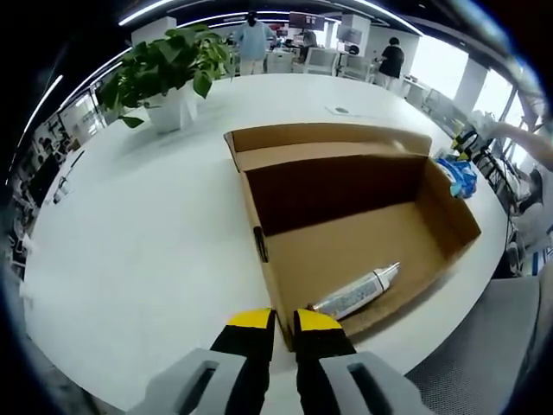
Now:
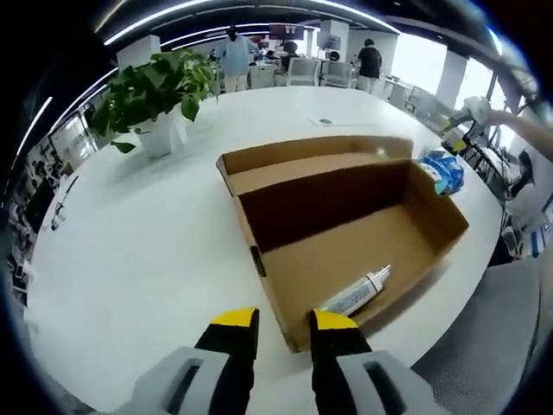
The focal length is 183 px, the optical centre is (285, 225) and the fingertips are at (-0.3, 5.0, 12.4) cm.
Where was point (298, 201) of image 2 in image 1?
[309, 183]
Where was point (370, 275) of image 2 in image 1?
[377, 271]
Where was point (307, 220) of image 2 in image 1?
[316, 206]
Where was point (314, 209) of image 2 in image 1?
[324, 195]
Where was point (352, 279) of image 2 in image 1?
[360, 273]
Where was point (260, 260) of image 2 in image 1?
[263, 243]
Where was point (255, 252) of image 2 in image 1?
[258, 233]
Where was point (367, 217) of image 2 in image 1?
[379, 211]
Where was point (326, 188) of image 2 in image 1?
[339, 173]
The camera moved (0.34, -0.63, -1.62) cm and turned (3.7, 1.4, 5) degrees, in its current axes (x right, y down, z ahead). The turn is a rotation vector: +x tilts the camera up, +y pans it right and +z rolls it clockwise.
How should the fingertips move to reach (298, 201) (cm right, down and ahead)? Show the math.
Match in image 1: (309, 183)
Lens distortion: small
Without the rotation = (309, 183) rotated by (-3.7, -1.4, -5) degrees = (301, 194)
Shift in y = 194 - 201 = -7 px, too small to triangulate
Estimated depth ≈ 21.9 cm
Right of the camera = (x - centre x) × depth / focal length = (298 - 285) × 21.9 / 183 = 1.6 cm
Down from the camera = (y - centre y) × depth / focal length = (201 - 225) × 21.9 / 183 = -2.9 cm
Offset = (right, down, depth) - fingertips = (1.6, -2.9, 21.9) - (-0.3, 5.0, 12.4) = (1.9, -7.9, 9.5) cm
If I closed now, would that point be between the fingertips? no
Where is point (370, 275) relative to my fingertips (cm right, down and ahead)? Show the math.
Match in image 1: (377, 271)
Lens distortion: too large to triangulate
Estimated depth ≈ 19.5 cm
Right of the camera ≈ 10.1 cm
Down from the camera ≈ 5.9 cm
Offset = (right, down, depth) - fingertips = (10.1, 5.9, 19.5) - (-0.3, 5.0, 12.4) = (10.4, 0.9, 7.1) cm
If I closed now, would that point be between the fingertips? no
